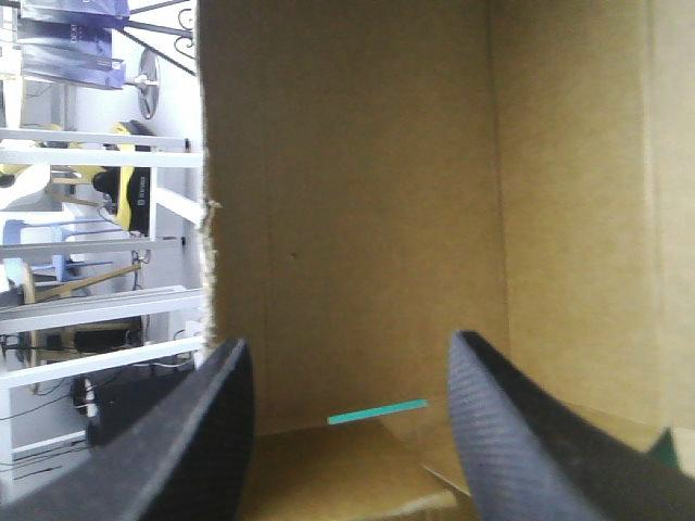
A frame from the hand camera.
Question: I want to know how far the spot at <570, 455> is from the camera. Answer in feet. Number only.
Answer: 0.2

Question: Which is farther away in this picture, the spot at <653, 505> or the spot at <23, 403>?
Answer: spot at <23, 403>

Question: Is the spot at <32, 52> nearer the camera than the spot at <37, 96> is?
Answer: yes

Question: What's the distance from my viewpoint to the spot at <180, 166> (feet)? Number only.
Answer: 7.1

